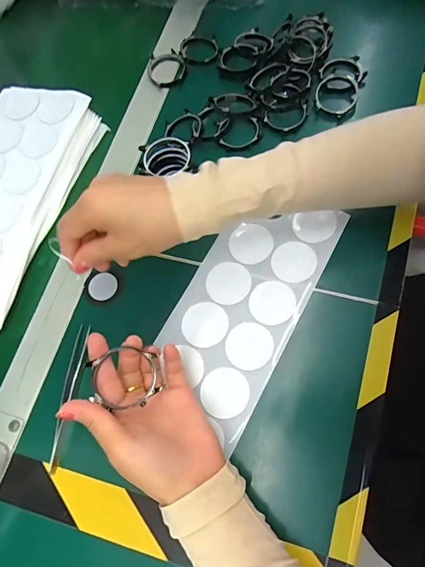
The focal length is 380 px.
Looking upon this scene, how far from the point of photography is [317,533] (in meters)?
0.575

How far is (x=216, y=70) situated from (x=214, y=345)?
1.099ft

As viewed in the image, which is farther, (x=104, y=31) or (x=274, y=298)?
(x=104, y=31)

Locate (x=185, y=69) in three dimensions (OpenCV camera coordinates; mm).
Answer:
(-30, -256, 479)

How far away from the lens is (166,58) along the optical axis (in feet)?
1.623

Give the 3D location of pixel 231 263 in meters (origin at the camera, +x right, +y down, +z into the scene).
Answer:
(0.020, -0.019, 0.374)

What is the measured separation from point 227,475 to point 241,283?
0.558ft

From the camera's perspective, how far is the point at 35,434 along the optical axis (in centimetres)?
35.4

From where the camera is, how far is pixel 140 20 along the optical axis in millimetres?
582

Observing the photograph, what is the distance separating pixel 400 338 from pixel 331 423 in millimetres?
257

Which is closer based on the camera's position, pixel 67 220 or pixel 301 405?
pixel 67 220

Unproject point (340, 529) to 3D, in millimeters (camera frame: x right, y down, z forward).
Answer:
(99, 189, 275)

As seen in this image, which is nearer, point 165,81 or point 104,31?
point 165,81

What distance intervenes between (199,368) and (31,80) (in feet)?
2.184

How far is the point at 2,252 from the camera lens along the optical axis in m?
0.412

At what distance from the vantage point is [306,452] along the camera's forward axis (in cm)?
61.8

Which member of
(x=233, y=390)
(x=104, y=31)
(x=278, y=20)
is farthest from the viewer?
(x=104, y=31)

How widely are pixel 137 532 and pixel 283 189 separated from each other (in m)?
0.295

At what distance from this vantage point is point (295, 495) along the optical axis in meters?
0.592

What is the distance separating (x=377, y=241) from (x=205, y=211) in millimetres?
179

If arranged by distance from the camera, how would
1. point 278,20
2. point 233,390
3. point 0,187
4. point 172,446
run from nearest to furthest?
point 172,446, point 233,390, point 0,187, point 278,20

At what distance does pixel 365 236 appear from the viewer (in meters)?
0.356

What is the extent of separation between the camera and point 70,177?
446 mm
